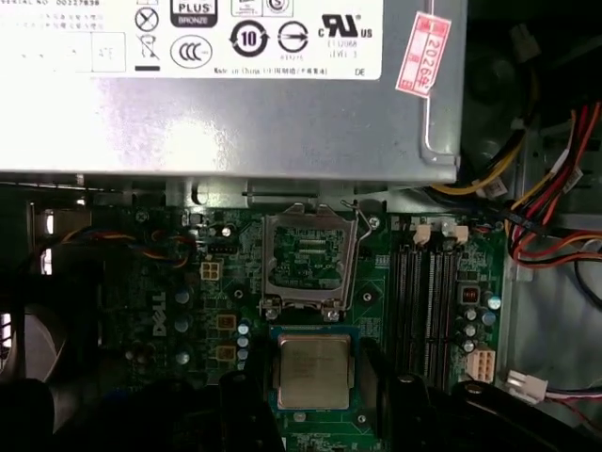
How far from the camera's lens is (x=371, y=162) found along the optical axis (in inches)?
2.82

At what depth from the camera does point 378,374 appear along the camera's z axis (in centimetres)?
12.2

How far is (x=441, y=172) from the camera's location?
2.83 inches

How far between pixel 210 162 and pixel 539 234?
0.557 feet

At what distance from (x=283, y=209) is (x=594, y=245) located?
16.3 centimetres

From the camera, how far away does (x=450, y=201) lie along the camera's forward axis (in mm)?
206

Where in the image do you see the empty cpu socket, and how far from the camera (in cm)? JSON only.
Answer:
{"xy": [309, 260], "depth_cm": 21.5}

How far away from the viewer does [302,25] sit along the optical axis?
69 millimetres

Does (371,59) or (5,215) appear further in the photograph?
(5,215)

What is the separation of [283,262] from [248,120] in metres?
0.149

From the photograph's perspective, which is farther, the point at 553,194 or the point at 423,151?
the point at 553,194

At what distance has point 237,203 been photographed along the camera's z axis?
0.219 metres

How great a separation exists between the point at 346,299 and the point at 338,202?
0.055m

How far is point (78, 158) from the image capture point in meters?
0.071

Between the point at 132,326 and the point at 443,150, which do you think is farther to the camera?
the point at 132,326

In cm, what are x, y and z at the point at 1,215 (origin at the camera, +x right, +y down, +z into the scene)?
(-12.5, -0.7, 15.3)

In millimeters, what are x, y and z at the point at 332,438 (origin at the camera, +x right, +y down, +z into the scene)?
(19, 126, 224)

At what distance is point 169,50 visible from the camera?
0.069 meters

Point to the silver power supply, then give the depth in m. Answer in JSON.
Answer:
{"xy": [225, 113], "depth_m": 0.070}
